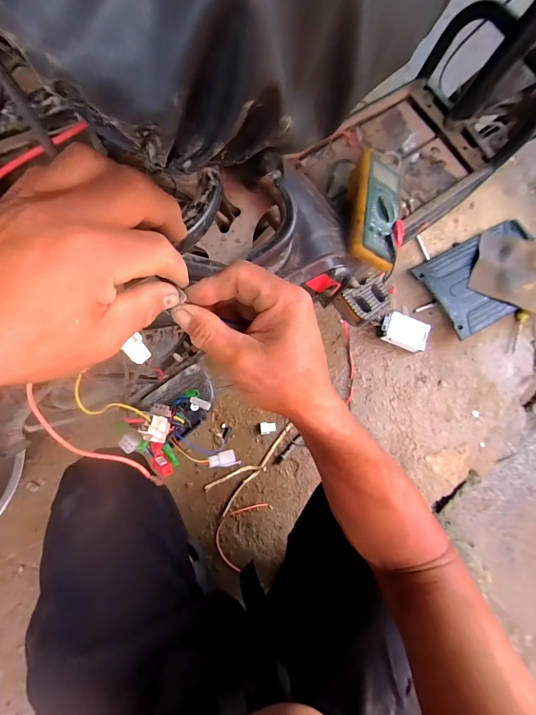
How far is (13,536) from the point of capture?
2.279ft

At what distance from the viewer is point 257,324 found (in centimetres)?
21.9

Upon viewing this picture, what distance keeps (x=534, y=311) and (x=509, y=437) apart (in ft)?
1.13

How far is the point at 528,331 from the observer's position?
2.849ft

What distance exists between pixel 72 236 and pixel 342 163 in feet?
1.95

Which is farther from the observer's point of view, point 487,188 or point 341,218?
point 487,188

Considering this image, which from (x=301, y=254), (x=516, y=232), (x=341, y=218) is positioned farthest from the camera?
(x=516, y=232)

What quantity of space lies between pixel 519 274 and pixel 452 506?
2.221ft

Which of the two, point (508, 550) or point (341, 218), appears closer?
point (341, 218)

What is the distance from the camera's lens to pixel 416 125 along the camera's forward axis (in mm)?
642

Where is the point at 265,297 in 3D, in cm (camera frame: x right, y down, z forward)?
(-0.2, -3.9, 21.1)

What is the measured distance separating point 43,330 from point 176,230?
108 millimetres

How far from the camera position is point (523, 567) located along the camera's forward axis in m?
0.91

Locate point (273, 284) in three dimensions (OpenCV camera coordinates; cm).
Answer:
(0.3, -4.8, 21.1)

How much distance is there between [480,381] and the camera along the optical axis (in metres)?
0.82

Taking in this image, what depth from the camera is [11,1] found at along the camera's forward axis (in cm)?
8.7

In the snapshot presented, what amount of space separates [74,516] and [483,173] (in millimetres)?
908

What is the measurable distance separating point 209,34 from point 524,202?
1.26m

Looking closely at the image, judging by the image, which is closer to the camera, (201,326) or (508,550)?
(201,326)

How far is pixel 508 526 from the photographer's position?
928mm

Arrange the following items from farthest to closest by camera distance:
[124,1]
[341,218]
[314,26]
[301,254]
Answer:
[341,218] → [301,254] → [314,26] → [124,1]

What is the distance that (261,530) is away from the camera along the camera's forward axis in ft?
2.40

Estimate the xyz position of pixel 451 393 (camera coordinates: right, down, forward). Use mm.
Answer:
(463, 91, 812)
